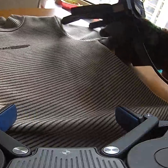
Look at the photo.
For my depth test, please say which of pixel (55, 134) and pixel (43, 74) is the farther object. Reply in plain English. Answer: Farther: pixel (43, 74)
How far is pixel (108, 1) from me, looking through this camera in inches? Reply in plain English. Answer: It's about 93.4 inches away.
Which object lies further away from the lens, the striped ribbed knit sweater @ (15, 72) or pixel (112, 0)? Reply in plain English. Answer: Pixel (112, 0) is more distant.
